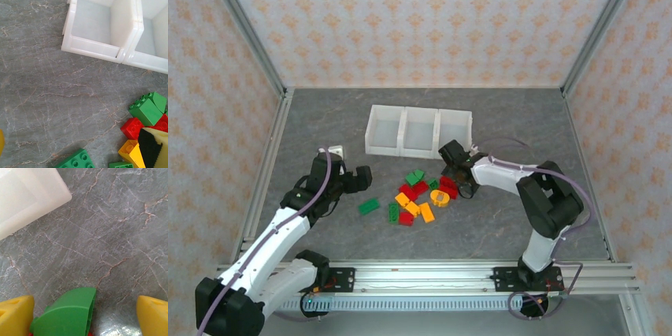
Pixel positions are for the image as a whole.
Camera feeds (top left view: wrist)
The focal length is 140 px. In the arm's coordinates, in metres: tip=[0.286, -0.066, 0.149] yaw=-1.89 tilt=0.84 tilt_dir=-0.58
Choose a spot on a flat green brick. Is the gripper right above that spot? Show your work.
Flat green brick: at (75, 161)
Spot straight below the gripper: (47, 134)
Error right in the picture ≈ 0.039 m
Error up in the picture ≈ -0.036 m
Picture right, in the arm's axes = (cos(yaw), sin(yaw)) = (cos(-1.89), sin(-1.89)) = (-0.314, -0.949)
Picture up, in the arm's axes = (-sin(yaw), cos(yaw)) = (0.949, -0.314)
Move = error right × picture right + error up × picture up = 0.039 × (-0.314, -0.949) + (-0.036) × (0.949, -0.314) = (-0.046, -0.026) m
New position = tip + move = (0.286, -0.066) + (-0.046, -0.026) = (0.240, -0.092) m
Distance to move = √((-0.046)² + (-0.026)²) = 0.053 m
Lined up (within 0.02 m)? 0.053 ≥ 0.02, so no
